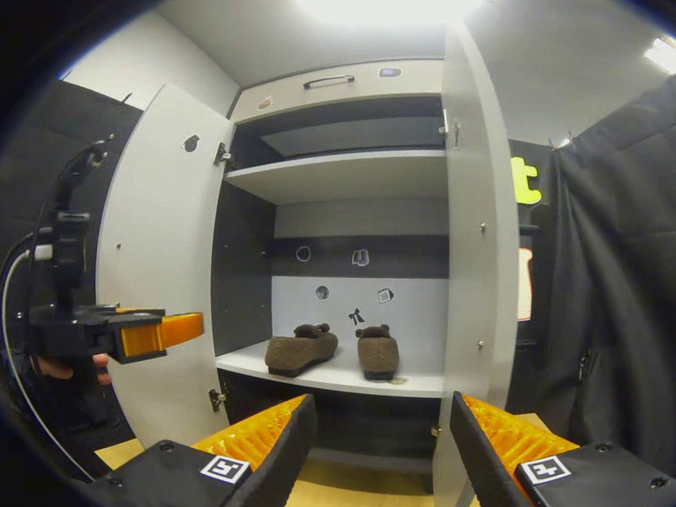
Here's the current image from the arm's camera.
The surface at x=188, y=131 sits 0.46 m from the camera.
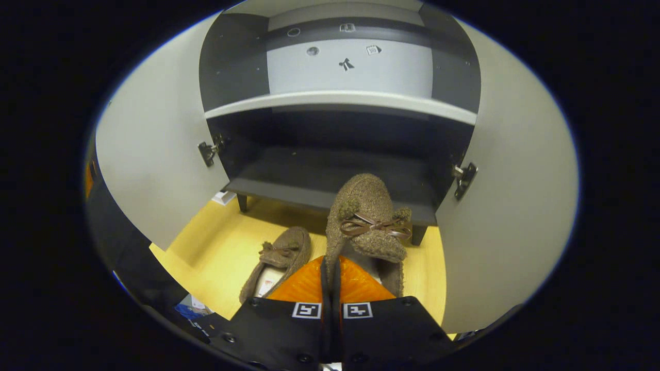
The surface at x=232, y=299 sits 0.22 m from the camera.
